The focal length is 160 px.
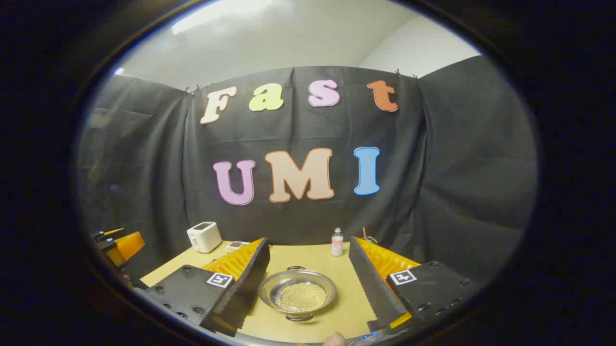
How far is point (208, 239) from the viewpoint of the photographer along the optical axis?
675 millimetres

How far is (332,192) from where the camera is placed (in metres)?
0.876

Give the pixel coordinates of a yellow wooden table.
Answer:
(308, 255)

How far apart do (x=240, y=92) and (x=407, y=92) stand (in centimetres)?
123.0

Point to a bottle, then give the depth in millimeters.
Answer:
(338, 241), 716 millimeters

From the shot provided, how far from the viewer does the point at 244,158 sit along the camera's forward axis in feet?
2.826

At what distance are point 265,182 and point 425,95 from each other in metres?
1.372

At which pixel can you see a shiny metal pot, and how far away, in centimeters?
(297, 292), 41.6 centimeters

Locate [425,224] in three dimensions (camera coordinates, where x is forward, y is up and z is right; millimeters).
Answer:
(752, -351, 765)

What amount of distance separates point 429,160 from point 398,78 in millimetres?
799

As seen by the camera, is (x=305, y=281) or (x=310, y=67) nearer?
(x=305, y=281)

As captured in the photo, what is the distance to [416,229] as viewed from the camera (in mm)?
820

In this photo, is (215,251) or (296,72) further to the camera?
(296,72)

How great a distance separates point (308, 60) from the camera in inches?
42.35

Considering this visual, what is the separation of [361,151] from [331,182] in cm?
27.5

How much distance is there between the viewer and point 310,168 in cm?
87.3

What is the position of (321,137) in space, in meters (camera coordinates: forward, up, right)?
(0.875, 0.264, 0.074)

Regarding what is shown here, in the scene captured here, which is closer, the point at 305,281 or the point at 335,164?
the point at 305,281

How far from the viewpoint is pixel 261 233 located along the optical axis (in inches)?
34.14

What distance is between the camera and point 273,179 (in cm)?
86.9
